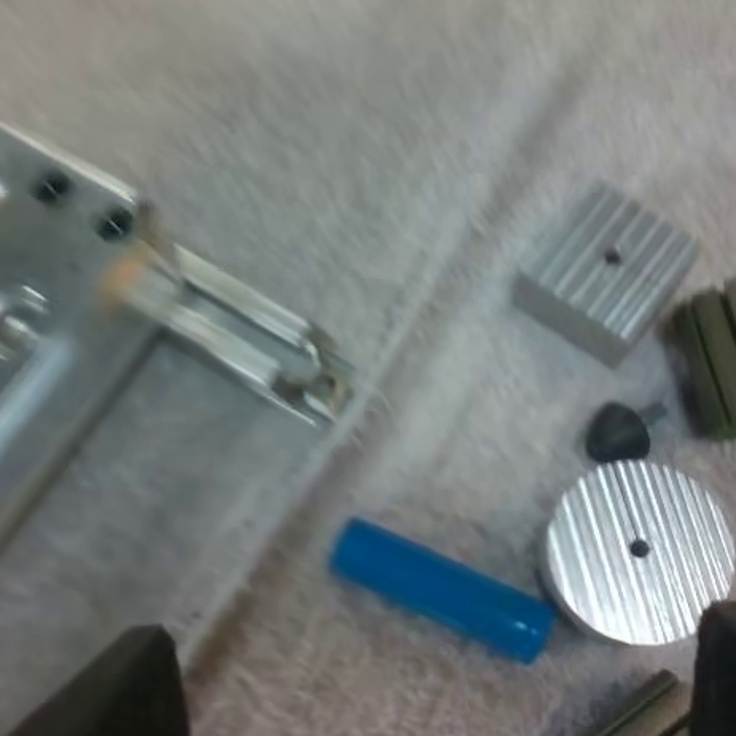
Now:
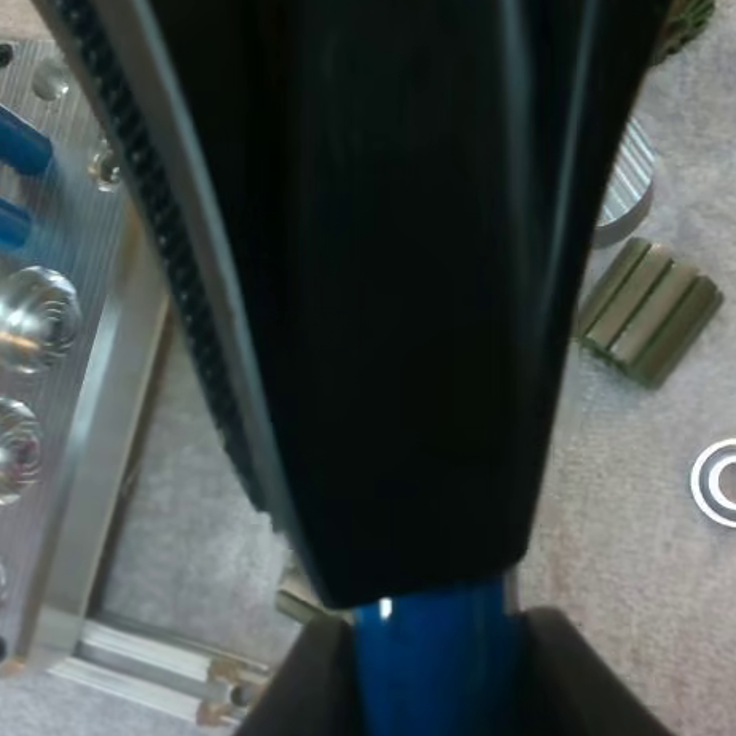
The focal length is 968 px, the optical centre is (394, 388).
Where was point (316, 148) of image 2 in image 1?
moved
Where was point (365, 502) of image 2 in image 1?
moved
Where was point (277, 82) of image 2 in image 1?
moved
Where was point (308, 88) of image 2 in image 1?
moved
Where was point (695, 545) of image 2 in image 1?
out of view
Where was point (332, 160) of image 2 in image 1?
moved
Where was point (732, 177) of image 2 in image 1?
out of view
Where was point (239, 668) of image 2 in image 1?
out of view
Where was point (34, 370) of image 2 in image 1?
out of view
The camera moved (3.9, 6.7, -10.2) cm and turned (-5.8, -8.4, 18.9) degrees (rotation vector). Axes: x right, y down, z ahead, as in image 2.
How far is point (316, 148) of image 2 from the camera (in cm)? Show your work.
Match in image 1: it moved, so can't triangulate
Depth by eye ≈ 6.6 cm
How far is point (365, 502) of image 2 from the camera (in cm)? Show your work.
Match in image 1: it moved, so can't triangulate
Depth by eye ≈ 7.7 cm
